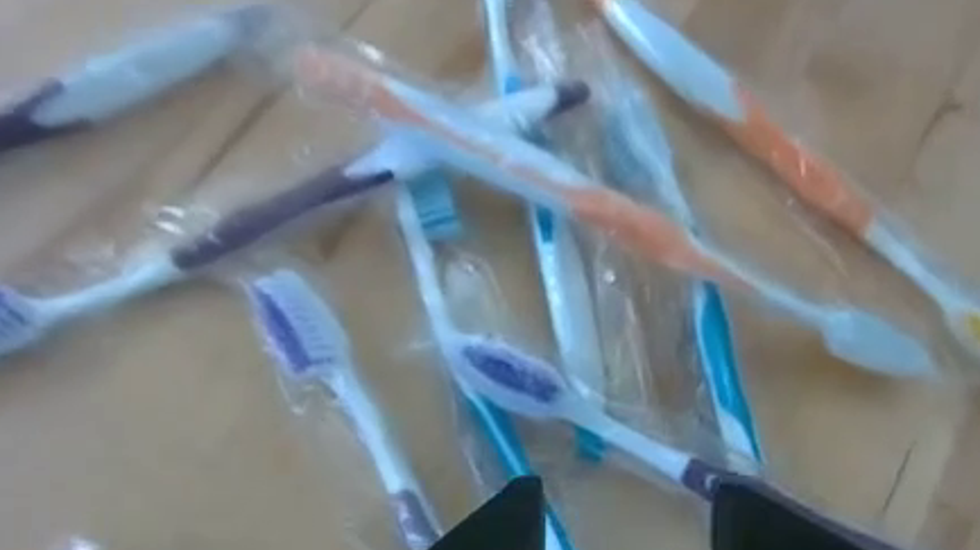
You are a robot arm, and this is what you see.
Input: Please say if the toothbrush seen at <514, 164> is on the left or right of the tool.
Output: Left!
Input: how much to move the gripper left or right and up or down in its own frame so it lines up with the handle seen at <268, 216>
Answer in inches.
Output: To line the gripper up with the handle seen at <268, 216> in its own frame, it should move 3.6 inches left and 1.2 inches up.
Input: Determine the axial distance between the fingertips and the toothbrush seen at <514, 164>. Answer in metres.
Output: 0.107 metres or so.
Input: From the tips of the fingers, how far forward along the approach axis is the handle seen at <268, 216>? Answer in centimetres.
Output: The handle seen at <268, 216> is 10.4 centimetres ahead.
